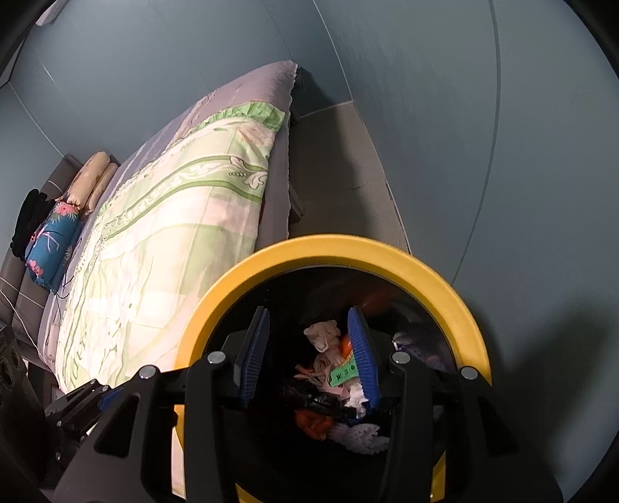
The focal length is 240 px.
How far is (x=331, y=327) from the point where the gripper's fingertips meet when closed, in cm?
21.0

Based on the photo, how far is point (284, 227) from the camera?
0.536 meters

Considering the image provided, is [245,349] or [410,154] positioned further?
[410,154]

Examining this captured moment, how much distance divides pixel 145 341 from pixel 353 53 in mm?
929

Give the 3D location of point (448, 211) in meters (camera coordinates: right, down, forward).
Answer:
(0.189, -0.055, 0.282)

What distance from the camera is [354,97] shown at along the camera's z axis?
1.238 meters

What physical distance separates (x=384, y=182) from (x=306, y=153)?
51.0 cm

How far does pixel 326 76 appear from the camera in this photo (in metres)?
1.238

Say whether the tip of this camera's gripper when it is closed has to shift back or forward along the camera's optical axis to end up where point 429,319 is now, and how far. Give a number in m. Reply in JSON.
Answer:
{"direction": "forward", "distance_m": 0.033}

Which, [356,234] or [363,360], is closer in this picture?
[363,360]

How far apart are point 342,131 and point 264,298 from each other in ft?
4.109

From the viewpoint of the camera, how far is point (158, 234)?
0.371 m

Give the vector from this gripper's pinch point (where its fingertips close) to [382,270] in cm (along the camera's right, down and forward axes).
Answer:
(5.6, -2.2, 5.2)

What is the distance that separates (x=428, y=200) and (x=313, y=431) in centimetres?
41.3

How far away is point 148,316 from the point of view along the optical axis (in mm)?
281

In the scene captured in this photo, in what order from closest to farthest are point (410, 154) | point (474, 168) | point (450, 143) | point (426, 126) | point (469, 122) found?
point (469, 122), point (474, 168), point (450, 143), point (426, 126), point (410, 154)

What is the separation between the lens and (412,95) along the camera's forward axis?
26.1cm

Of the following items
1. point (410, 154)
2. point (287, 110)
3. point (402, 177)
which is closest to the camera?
point (410, 154)

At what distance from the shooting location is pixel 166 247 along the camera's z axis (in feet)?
1.117

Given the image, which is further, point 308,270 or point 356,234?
point 356,234

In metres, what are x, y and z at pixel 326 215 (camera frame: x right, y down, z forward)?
(0.068, -0.143, 0.943)

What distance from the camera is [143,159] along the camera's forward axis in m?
1.081

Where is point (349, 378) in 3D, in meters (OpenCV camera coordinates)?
(0.053, 0.167, 0.281)

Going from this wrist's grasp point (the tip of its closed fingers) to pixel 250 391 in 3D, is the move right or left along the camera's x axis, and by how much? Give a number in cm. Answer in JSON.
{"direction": "left", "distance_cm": 2.2}

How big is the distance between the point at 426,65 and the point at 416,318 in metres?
0.257

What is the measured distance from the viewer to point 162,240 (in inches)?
13.97

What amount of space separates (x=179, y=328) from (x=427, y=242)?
18.93 inches
